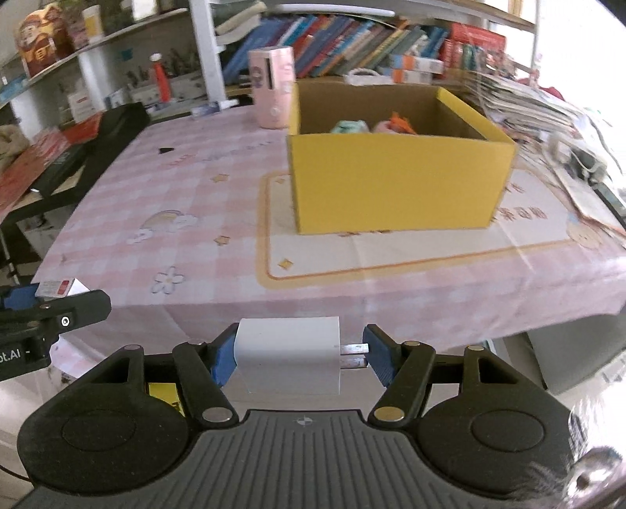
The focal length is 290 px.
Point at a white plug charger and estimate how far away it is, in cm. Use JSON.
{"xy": [290, 358], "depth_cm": 11.5}
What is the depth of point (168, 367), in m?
0.082
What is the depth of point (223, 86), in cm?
63.0
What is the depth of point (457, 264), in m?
0.280
